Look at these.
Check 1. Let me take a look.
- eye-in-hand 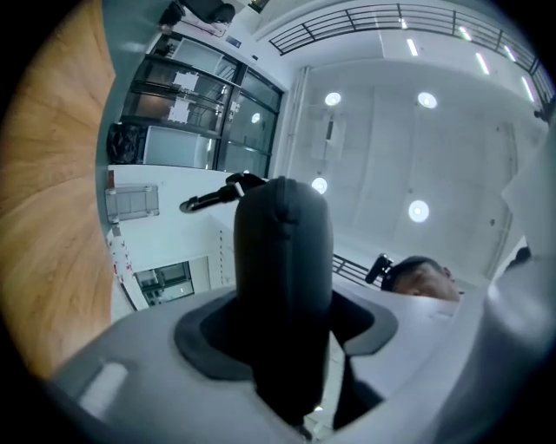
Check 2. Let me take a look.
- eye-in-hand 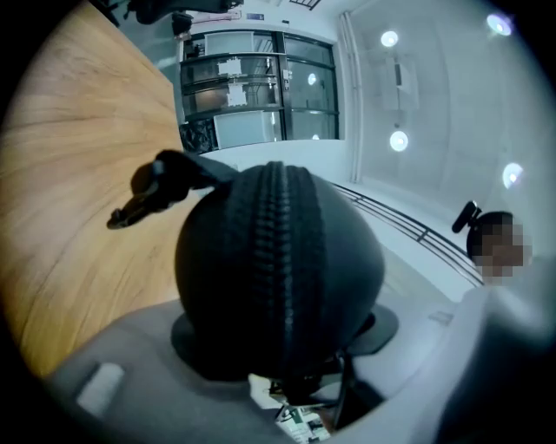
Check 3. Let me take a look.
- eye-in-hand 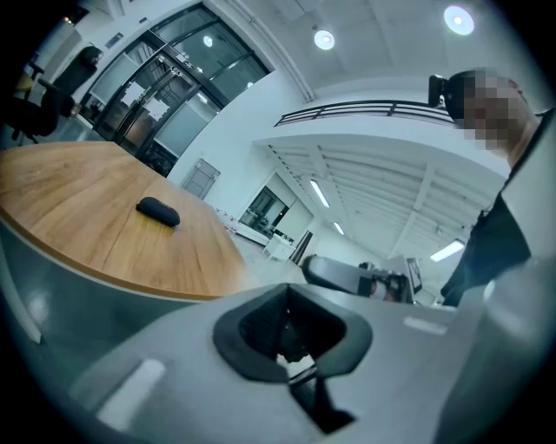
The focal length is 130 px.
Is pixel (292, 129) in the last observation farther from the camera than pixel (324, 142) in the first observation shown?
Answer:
nope
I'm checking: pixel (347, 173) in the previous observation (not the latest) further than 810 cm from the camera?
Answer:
nope
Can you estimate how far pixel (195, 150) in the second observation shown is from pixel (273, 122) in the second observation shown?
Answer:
200 cm
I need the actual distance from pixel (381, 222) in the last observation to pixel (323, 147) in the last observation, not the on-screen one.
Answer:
211 cm
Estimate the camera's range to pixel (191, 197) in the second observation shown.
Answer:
61 cm
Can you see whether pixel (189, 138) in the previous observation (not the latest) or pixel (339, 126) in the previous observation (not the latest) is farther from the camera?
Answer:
pixel (339, 126) in the previous observation (not the latest)
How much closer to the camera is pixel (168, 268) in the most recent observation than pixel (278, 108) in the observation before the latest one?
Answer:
242 cm
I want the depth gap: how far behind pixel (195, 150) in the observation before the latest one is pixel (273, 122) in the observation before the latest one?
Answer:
65 cm
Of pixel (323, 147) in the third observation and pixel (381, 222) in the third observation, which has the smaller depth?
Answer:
pixel (323, 147) in the third observation
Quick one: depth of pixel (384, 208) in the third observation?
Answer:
219 cm
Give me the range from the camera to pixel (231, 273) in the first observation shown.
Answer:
304 cm
